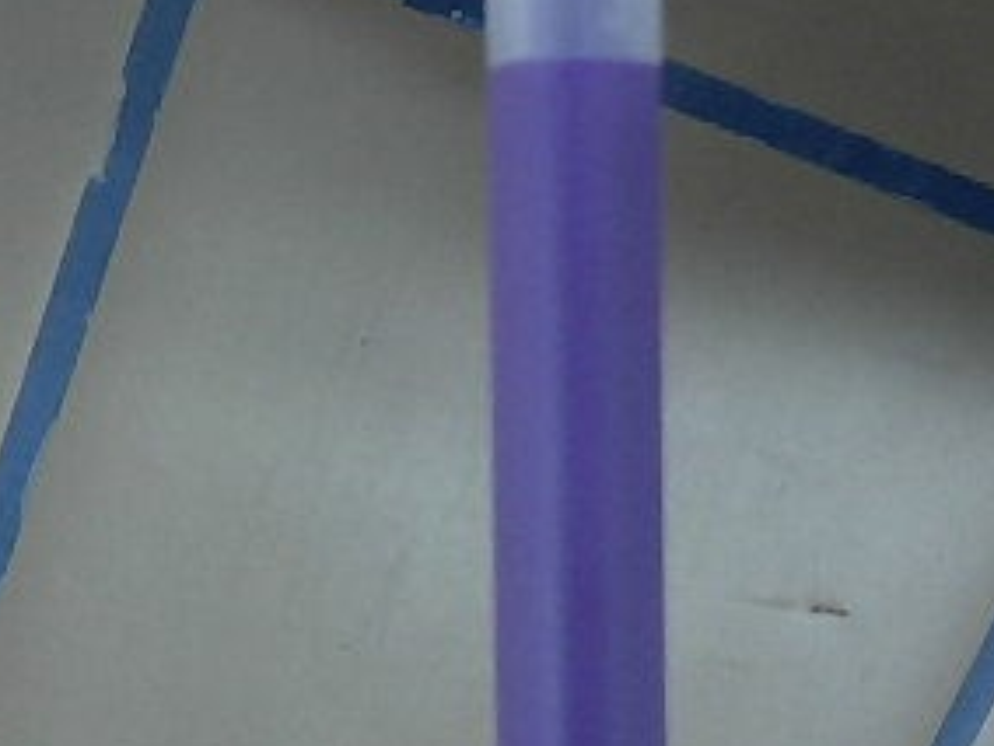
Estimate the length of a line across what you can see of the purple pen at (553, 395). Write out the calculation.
True span ≈ 1.5 cm
Edges: (495, 396), (660, 394)
Span in the image = √((660 − 495)² + (396 − 394)²) = 165 px
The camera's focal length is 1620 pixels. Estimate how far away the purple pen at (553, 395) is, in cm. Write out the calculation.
Distance = focal length × true span / span in the image = 1620 × 1.5 / 165 = 14.7 cm
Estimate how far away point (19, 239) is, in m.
0.35
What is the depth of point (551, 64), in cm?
14.2
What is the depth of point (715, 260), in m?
0.36
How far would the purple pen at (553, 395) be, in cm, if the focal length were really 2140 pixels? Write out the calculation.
Distance = focal length × true span / span in the image = 2140 × 1.5 / 165 = 19.5 cm
